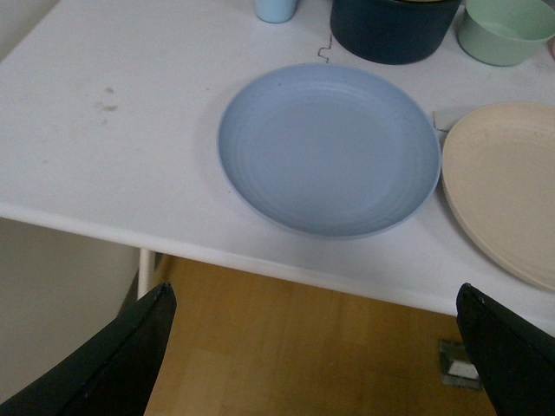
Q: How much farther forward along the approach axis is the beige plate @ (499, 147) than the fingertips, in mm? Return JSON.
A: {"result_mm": 281}
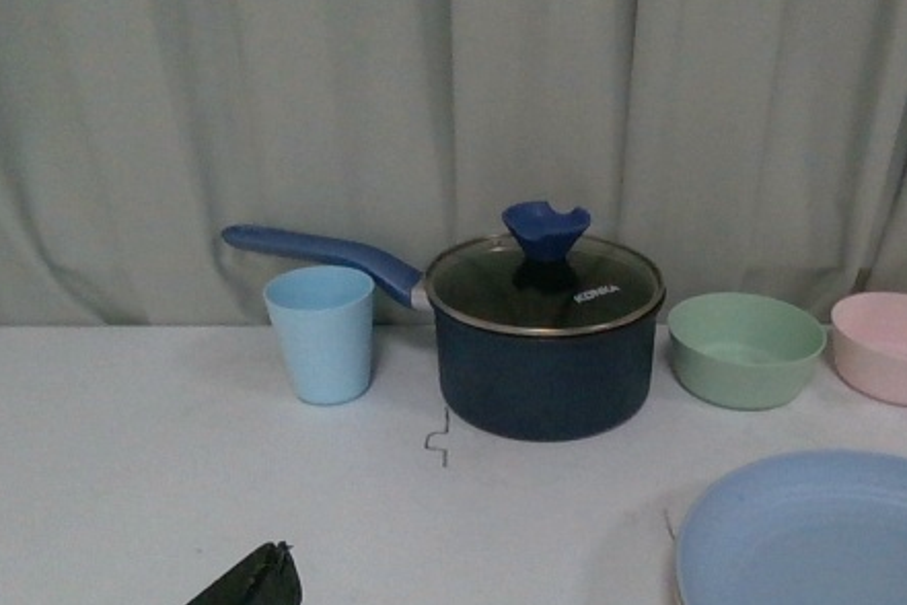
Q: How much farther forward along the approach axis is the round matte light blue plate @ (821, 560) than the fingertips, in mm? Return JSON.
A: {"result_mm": 264}
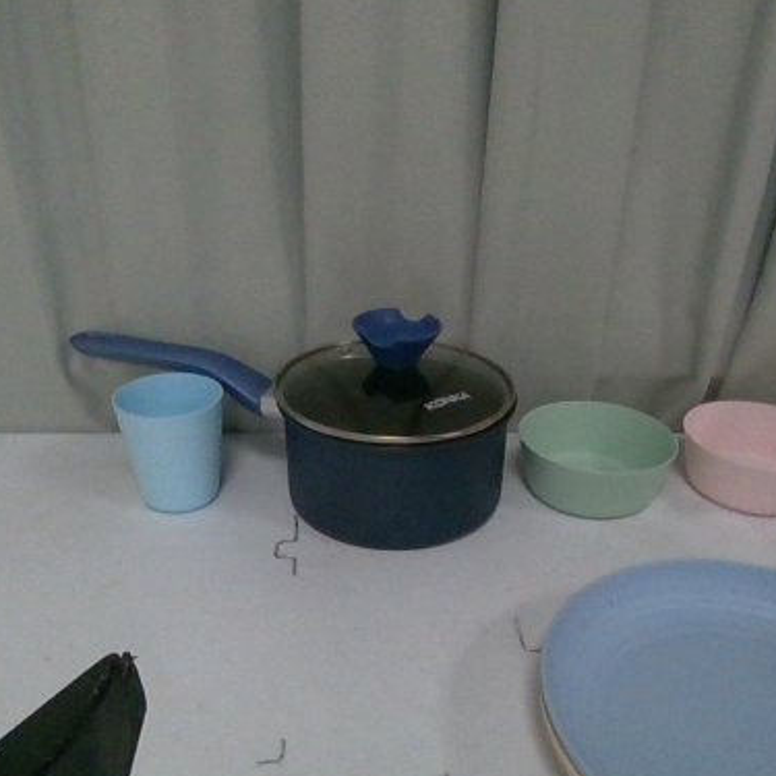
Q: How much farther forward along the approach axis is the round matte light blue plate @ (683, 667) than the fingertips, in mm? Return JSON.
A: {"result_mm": 268}
